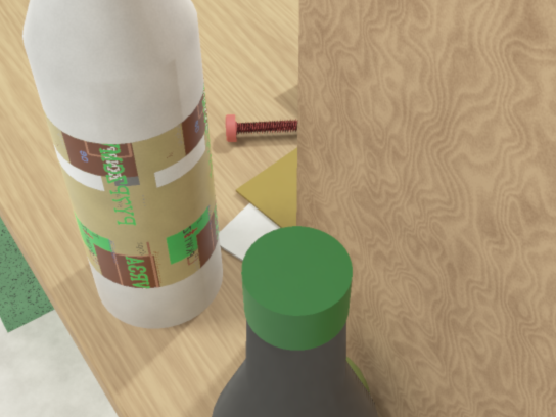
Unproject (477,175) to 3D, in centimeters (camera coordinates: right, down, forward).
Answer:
(6.6, -1.1, 27.5)

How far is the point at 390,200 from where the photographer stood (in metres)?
0.340

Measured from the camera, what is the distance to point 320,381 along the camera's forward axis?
0.804 ft

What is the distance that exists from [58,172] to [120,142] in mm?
211

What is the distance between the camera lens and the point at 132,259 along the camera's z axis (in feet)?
1.430

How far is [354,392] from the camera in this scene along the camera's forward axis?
0.271 meters

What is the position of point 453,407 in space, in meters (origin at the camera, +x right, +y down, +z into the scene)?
(0.076, 0.086, 0.363)

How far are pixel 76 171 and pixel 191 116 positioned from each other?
61mm

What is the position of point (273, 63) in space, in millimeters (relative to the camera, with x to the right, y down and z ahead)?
(-3, -110, 640)

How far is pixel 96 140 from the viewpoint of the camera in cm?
37.2

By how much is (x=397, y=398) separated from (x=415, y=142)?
16.6 centimetres

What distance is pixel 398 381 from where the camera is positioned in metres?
0.410

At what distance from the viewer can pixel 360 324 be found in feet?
1.398

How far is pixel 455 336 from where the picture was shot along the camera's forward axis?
1.100 ft

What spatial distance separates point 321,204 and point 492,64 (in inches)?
6.88

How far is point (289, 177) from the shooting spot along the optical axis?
21.93 inches
